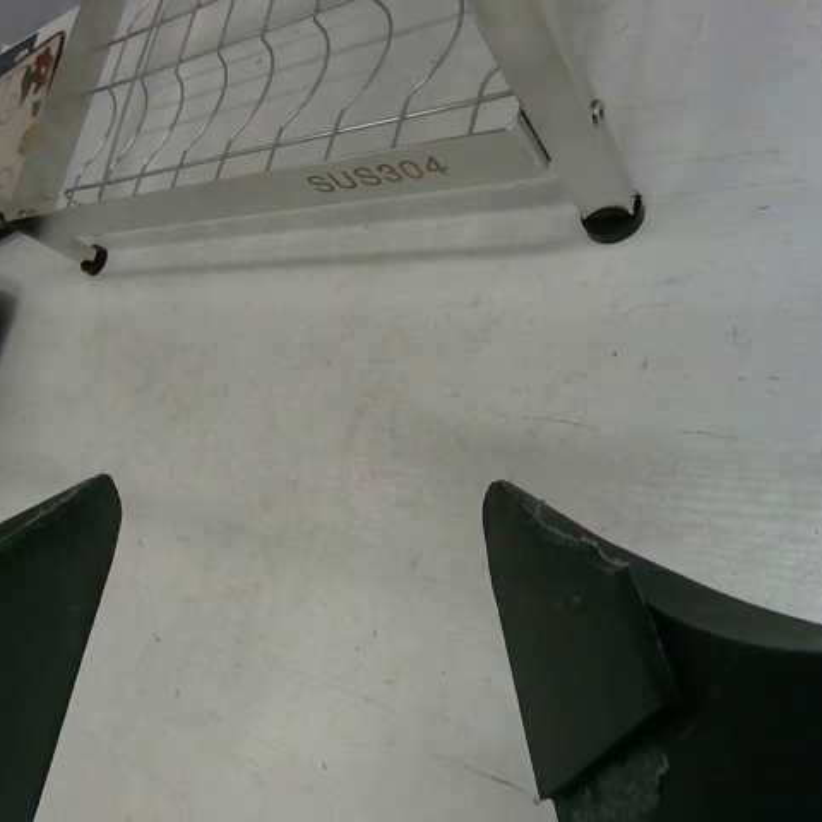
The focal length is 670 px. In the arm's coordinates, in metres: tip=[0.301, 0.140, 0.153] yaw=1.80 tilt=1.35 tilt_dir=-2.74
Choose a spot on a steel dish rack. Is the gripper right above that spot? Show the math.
Steel dish rack: pixel (196, 110)
Going straight down, the gripper lands at: (527, 582)
Error right in the picture ~ -0.197 m
Error up in the picture ~ 0.351 m
Picture right, in the arm's axes = (cos(yaw), sin(yaw)) = (cos(1.80), sin(1.80)) = (-0.227, 0.974)
Picture up, in the arm's axes = (-sin(yaw), cos(yaw)) = (-0.974, -0.227)
Move = error right * picture right + error up * picture up = -0.197 * (-0.227, 0.974) + 0.351 * (-0.974, -0.227) = (-0.297, -0.272) m
Target = tip + move = (0.301, 0.140) + (-0.297, -0.272) = (0.004, -0.132) m
Length of the move = sqrt((-0.297)**2 + (-0.272)**2) = 0.403 m
Lined up (within 0.02 m)? 0.403 >= 0.02, so no
